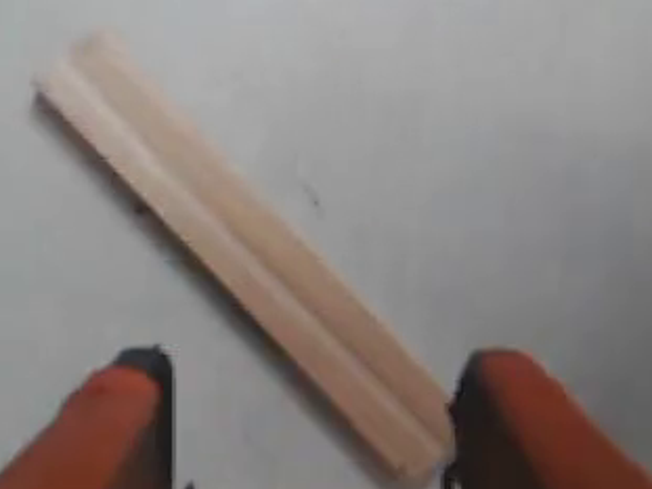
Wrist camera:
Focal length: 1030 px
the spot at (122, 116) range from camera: 0.207 meters
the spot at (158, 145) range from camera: 0.207 meters
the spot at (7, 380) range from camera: 0.208 meters
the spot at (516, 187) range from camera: 0.218 meters
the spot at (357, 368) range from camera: 0.211 meters
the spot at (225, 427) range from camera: 0.212 meters
